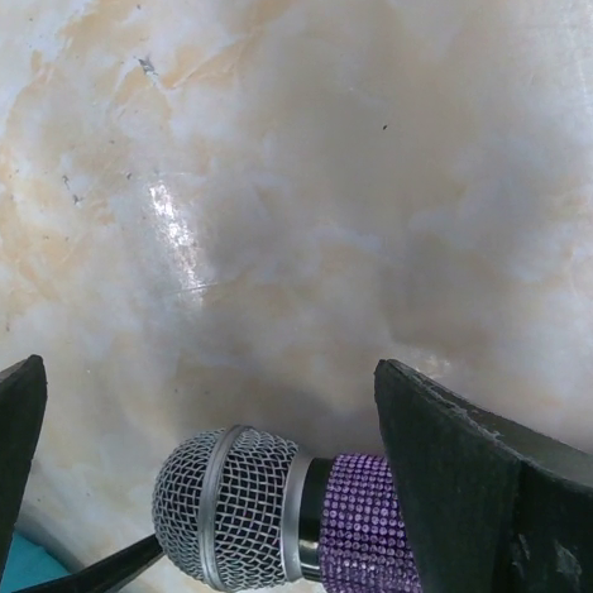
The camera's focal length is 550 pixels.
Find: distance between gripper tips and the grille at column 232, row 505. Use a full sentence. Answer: The straight-line distance between the gripper tips and the grille at column 232, row 505 is 1.6 inches.
